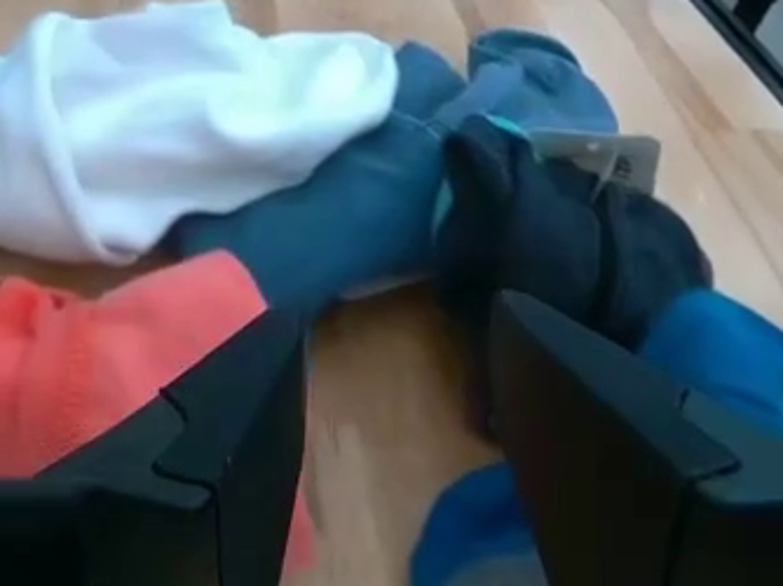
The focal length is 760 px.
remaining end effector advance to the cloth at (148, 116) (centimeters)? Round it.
Around 11 centimeters to go.
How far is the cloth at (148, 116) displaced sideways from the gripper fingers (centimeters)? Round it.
My estimate is 6 centimeters left.
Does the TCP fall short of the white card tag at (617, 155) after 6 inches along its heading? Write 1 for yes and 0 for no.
0
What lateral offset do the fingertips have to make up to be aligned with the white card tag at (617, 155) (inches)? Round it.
3 inches right.
